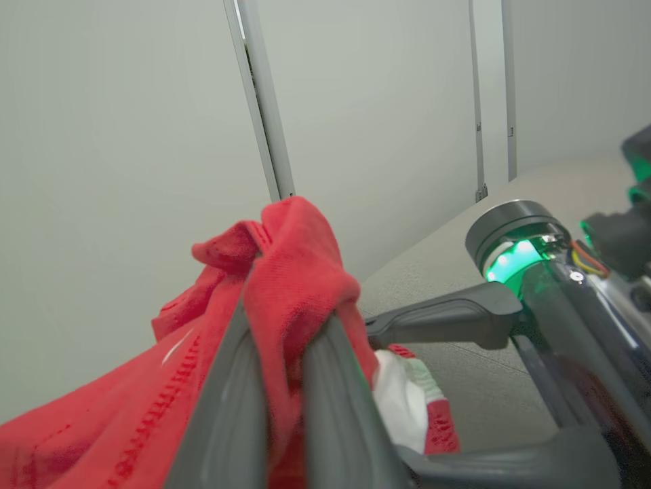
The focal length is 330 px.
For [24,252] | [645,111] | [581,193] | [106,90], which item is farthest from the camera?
[645,111]

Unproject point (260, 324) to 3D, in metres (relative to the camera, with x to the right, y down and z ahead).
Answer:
(-0.014, 0.018, 0.072)

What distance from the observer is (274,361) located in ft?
0.23

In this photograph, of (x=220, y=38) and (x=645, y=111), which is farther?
(x=645, y=111)

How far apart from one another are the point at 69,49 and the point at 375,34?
0.76 meters

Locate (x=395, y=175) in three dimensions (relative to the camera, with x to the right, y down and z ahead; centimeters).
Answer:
(22.2, -22.2, 108.8)

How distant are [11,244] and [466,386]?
672 mm

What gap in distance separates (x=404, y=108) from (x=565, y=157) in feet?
1.99

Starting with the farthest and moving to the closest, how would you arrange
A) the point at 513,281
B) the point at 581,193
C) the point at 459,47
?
the point at 459,47 > the point at 581,193 > the point at 513,281

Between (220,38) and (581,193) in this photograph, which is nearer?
(220,38)

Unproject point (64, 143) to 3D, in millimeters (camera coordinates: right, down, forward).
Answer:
(-406, -157, 466)

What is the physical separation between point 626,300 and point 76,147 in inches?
25.06

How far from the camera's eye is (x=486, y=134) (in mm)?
1390

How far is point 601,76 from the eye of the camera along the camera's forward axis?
104.5cm

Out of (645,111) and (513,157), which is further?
(513,157)

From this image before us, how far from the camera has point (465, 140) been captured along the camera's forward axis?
4.481 feet

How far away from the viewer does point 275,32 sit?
707mm

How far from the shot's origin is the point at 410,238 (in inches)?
47.51

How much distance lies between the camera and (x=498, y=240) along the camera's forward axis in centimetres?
15.7

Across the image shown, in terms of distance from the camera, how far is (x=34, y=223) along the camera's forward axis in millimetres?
452

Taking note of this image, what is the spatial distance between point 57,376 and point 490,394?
64.8 centimetres

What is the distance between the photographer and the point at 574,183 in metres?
0.91

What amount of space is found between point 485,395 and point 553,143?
1.13 m
